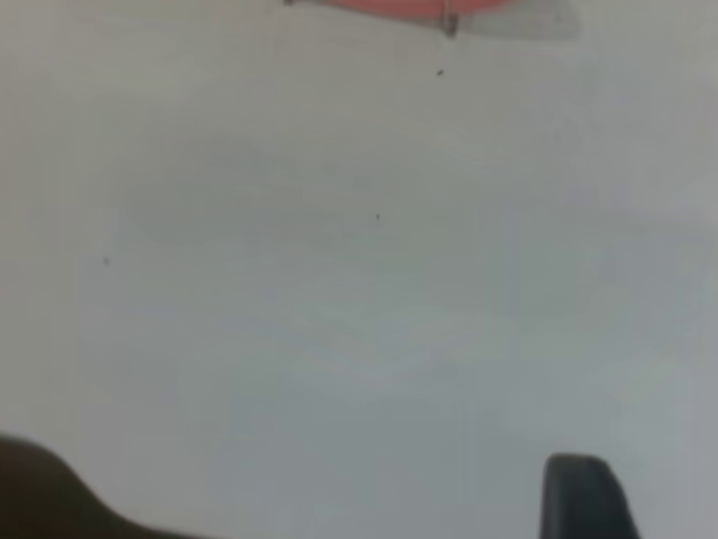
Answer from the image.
Based on this photo, what's the distance between pixel (x=485, y=404) and pixel (x=452, y=158)? I need it in cm.

about 12.1 centimeters

What's the range from the camera to pixel (x=388, y=433)? I need it in cm.

about 40.8 centimeters

What is the distance between the camera and pixel (x=253, y=70)? I need it in cm.

about 47.1 centimeters

what depth is pixel (x=676, y=153) at
I need it in cm.

about 46.2 centimeters

How distant is pixel (x=430, y=273) from pixel (x=676, y=153)? I need it in cm.

about 13.7 centimeters

How far away does pixel (x=452, y=158) sit from the point where this was shot? I need it in cm.

about 45.7 centimeters

If you measured straight from pixel (x=253, y=70) to pixel (x=432, y=250) with a ruler, what would you get? I need it in cm.

about 12.8 centimeters

